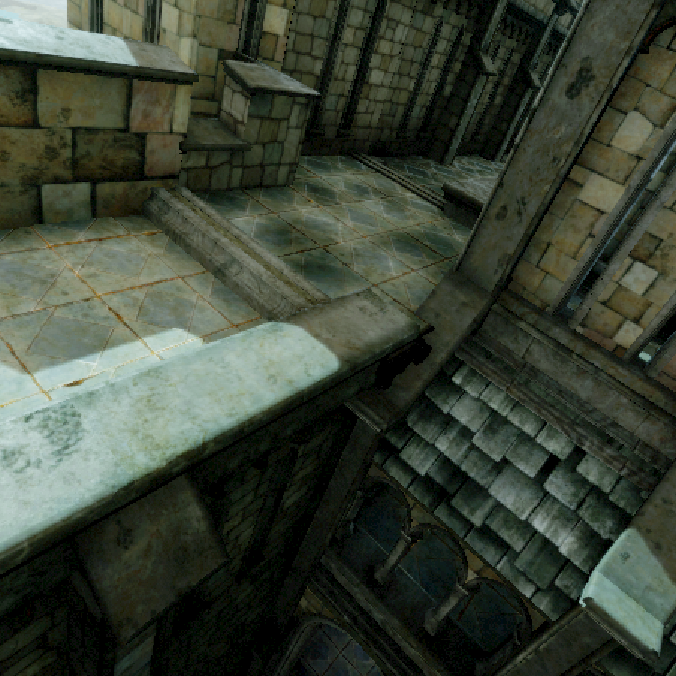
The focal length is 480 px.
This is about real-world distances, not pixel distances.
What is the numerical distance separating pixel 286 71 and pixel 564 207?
216 inches

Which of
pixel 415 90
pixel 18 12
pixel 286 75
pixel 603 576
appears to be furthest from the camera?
pixel 18 12

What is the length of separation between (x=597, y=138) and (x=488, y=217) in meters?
1.35

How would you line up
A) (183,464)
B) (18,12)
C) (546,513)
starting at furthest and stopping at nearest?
(18,12), (546,513), (183,464)

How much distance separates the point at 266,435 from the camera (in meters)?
4.19

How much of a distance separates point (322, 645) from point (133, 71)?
12.9m

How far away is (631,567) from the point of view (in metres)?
4.56

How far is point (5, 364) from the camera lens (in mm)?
3995

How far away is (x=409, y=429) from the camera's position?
6.23 meters

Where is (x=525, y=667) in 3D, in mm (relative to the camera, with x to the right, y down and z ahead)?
(2235, 3895, 5598)

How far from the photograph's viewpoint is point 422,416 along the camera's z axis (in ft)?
20.4

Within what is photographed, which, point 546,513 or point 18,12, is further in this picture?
point 18,12

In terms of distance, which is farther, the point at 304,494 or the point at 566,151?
the point at 304,494

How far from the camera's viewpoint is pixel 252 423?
349 centimetres

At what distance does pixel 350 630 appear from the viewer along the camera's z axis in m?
7.80

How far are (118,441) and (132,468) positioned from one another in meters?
0.22

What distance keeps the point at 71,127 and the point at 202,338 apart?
269 cm

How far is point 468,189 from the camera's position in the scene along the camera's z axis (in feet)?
30.0

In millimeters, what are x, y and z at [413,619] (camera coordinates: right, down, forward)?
(1145, 4179, 7124)

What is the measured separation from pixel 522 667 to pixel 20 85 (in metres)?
8.21

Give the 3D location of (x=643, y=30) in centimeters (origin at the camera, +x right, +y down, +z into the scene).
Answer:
(273, -274, 404)

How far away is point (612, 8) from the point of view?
4154mm
